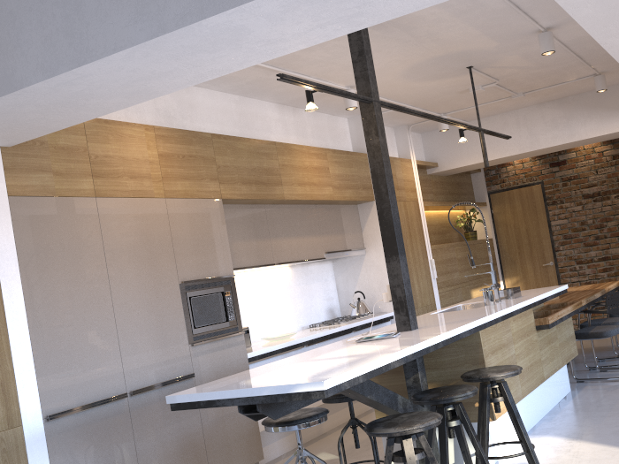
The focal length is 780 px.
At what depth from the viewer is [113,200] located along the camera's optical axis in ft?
15.6

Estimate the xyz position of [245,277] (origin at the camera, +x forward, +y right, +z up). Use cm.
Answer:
(676, -55, -40)

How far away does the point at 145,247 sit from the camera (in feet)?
16.1

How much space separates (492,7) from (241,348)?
9.43 ft

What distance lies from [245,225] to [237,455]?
5.92 feet

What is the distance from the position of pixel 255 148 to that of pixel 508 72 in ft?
8.29

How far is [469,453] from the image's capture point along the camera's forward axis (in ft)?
13.5

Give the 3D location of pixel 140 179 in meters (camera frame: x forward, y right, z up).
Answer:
(4.98, -1.06, 0.33)

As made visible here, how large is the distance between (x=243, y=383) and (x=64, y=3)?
1.71 metres

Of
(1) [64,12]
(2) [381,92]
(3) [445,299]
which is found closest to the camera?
(1) [64,12]

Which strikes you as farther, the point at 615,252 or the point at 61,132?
the point at 615,252

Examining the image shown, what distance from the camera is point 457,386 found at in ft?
13.3

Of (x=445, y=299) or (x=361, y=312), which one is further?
(x=445, y=299)

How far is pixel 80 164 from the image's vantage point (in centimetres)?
458

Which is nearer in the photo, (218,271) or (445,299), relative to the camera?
(218,271)

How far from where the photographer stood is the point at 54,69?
10.3 feet

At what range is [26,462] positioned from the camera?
392 centimetres

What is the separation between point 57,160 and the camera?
14.6 ft

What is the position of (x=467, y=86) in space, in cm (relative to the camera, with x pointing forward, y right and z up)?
(733, 148, 137)

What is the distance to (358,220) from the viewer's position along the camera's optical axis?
7882mm

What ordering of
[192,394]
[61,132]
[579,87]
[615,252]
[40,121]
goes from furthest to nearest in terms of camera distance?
1. [615,252]
2. [579,87]
3. [61,132]
4. [40,121]
5. [192,394]

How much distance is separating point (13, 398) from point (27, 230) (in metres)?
0.87

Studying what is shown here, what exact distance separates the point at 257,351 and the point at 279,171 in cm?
154
